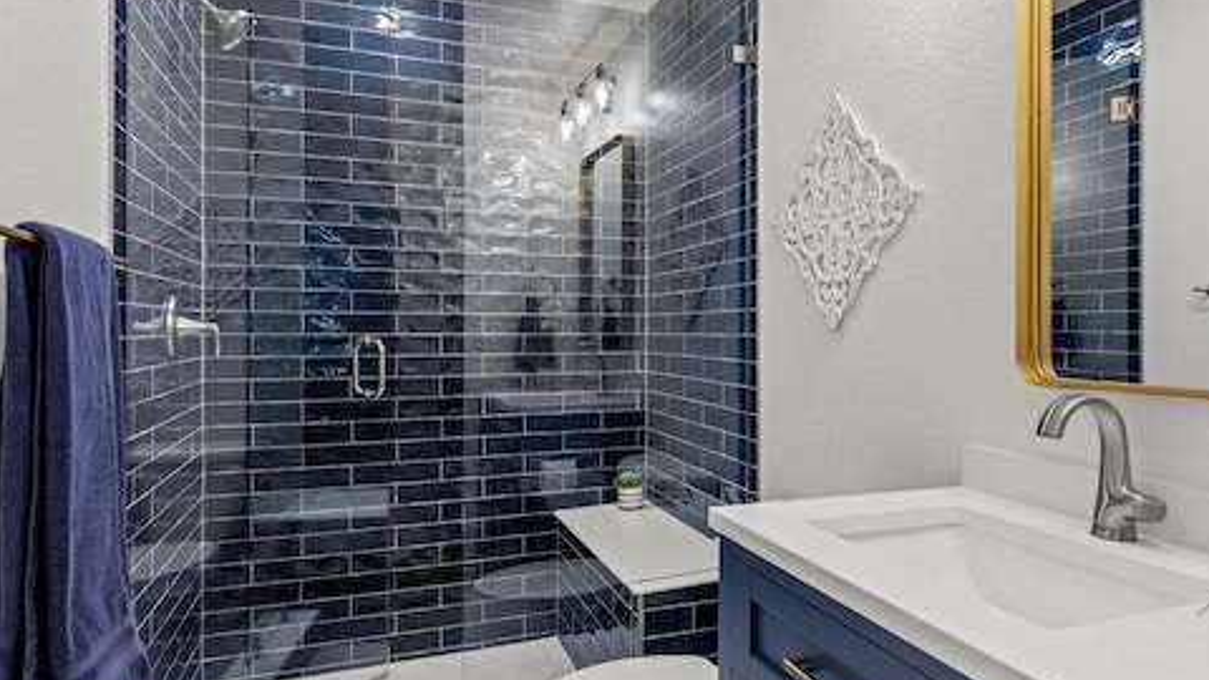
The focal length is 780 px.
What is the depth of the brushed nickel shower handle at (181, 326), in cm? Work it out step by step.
Edge pixels: (131, 327), (218, 354)
Physical span ~ 24.3 cm
Span in the image = sqrt((218 - 131)**2 + (354 - 327)**2) = 91 px
Distance from the camera = focal length * physical span / span in the image = 780 * 24.3 / 91 = 208.3 cm
